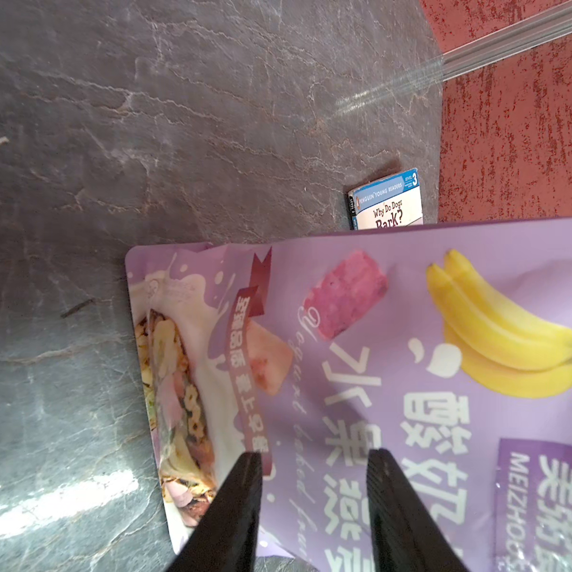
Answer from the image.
Question: Compute the depth of the book near (x=383, y=203) in camera coordinates. (Unit: meters) Leave out the unit.
Answer: 0.384

Question: Follow the gripper's pointing line: does it get within 0.04 m of the book near (x=383, y=203)? Answer yes or no.
Answer: no

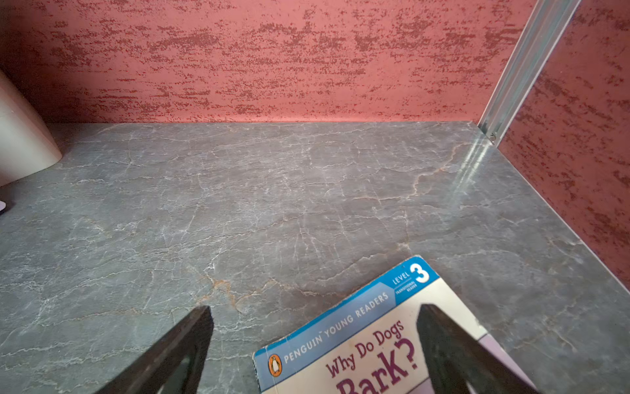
Question: Compute the depth of the book near (x=355, y=352) in camera coordinates. (Unit: meters) Leave out the unit.
Answer: 0.155

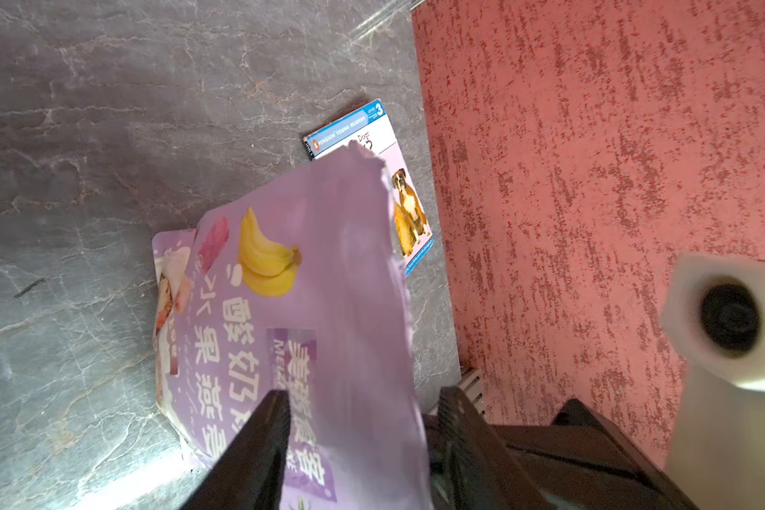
Question: Compute the depth of the book near (x=366, y=127) in camera coordinates. (Unit: meters) Leave out the unit.
Answer: 0.438

